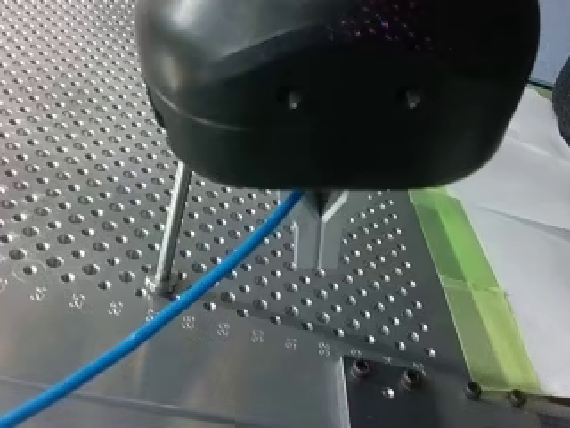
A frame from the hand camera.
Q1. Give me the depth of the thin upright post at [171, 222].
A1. Around 11.2 in.

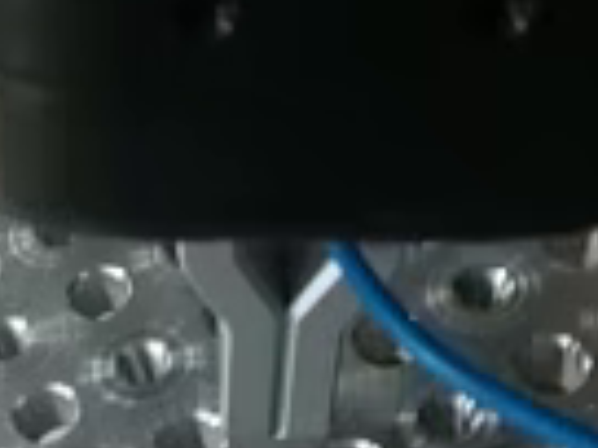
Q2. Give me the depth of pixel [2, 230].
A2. Around 7.5 in.

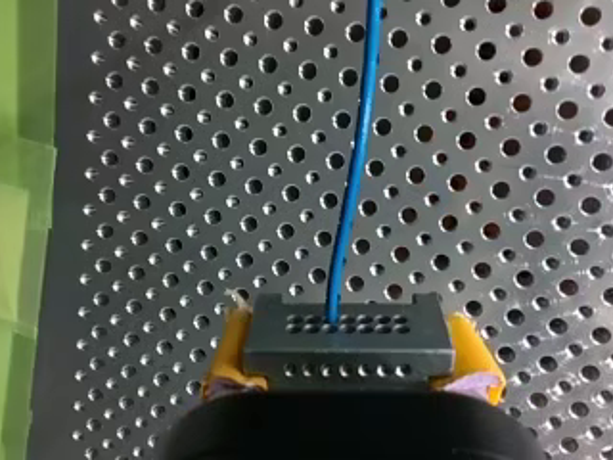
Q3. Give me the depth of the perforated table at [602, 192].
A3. Around 10.1 in.

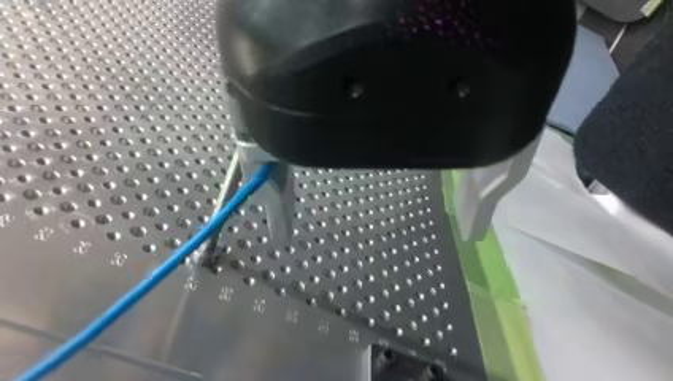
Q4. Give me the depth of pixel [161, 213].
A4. Around 11.9 in.

